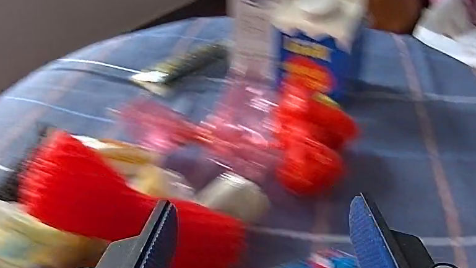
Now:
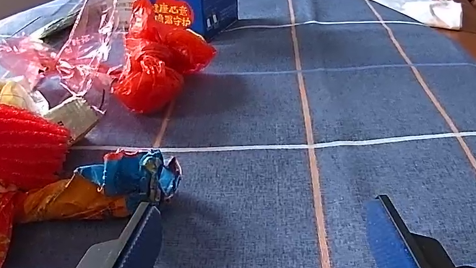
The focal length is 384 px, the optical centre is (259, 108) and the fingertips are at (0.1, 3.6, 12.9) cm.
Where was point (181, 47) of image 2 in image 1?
[337, 128]
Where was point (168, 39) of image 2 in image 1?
[325, 120]
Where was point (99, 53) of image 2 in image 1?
[251, 129]
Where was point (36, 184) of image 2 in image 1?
out of view
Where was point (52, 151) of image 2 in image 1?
[237, 248]
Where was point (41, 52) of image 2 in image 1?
[183, 123]
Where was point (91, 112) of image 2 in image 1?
[262, 199]
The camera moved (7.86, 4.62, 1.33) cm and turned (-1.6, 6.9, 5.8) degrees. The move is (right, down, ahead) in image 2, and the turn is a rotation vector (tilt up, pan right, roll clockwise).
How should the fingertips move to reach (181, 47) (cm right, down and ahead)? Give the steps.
Same point in image 1: (337, 128)
Lens distortion: small
Corrected for the turn = (337, 128) rotated by (1.6, -6.9, -5.8) degrees = (291, 111)
Shift in x = 291 - 181 = 110 px
Pixels from centre = 291 - 259 = 32 px
Depth = (focal length × move right - pixels from centre × move ahead) / shift = (384 × 7.86 - 32 × 1.33) / 110 = (3018.24 - 42.56) / 110 = 2975.68 / 110 = 27.1 cm
Right of the camera ≈ -5.7 cm
Down from the camera ≈ -4.4 cm
Offset = (right, down, depth) - fingertips = (-5.7, -4.4, 27.1) - (0.1, 3.6, 12.9) = (-5.8, -8.0, 14.2) cm
If I closed now, would that point be between the fingertips? no
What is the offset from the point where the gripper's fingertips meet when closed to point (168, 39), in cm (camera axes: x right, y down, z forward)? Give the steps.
Same point in image 1: (325, 120)
Lens distortion: small
Corrected for the turn = (325, 120) rotated by (1.6, -6.9, -5.8) degrees = (279, 105)
Shift in x = 279 - 168 = 111 px
Pixels from centre = 279 - 259 = 20 px
Depth = (focal length × move right - pixels from centre × move ahead) / shift = (384 × 7.86 - 20 × 1.33) / 111 = (3018.24 - 26.6) / 111 = 2991.64 / 111 = 27.0 cm
Right of the camera ≈ -6.6 cm
Down from the camera ≈ -5.0 cm
Offset = (right, down, depth) - fingertips = (-6.6, -5.0, 27.0) - (0.1, 3.6, 12.9) = (-6.7, -8.6, 14.1) cm
If I closed now, would that point be between the fingertips? no
